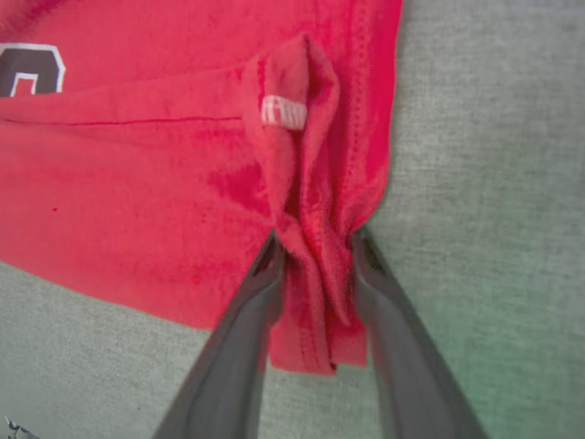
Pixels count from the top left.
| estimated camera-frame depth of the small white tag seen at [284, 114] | 3 inches. |
